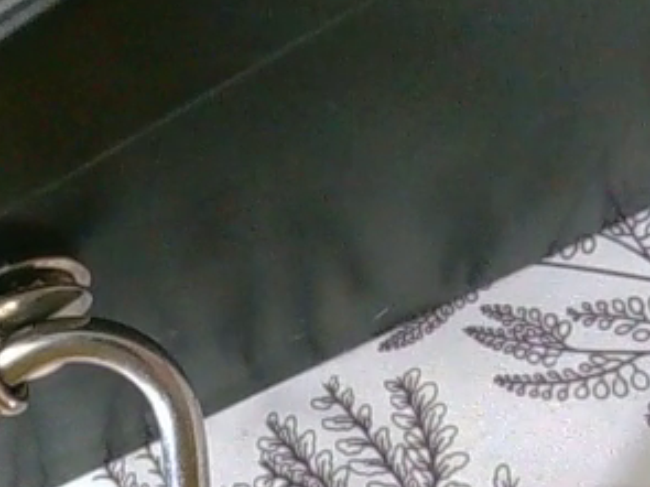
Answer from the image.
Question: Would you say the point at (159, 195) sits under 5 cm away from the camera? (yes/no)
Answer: no

